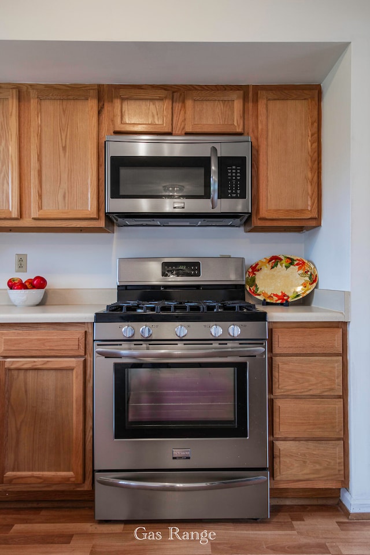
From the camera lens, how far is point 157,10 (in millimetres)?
1769

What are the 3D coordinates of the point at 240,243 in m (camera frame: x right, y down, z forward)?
(0.35, -0.21, 2.42)

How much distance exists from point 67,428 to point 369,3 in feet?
7.95

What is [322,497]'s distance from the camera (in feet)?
6.10

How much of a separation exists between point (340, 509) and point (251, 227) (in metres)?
1.48

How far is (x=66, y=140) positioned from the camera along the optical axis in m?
2.11

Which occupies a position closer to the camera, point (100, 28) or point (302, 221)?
point (100, 28)

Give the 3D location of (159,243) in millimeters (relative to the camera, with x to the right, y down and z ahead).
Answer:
(-156, -210, 2406)

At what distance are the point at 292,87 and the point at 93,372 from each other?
1831mm

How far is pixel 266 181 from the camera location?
7.00 ft

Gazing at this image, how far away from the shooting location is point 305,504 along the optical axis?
6.11 ft

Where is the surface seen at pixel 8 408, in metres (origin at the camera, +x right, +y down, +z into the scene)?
(-0.82, 0.61, 1.79)

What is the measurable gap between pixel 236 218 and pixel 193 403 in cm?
105

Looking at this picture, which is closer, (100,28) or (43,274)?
(100,28)

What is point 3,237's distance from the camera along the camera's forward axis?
2391 mm

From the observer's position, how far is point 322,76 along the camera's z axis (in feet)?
6.82

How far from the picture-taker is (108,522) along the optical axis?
172 cm

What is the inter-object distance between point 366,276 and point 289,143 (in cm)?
85

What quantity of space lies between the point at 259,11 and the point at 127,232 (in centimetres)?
133

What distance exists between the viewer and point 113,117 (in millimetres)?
2115
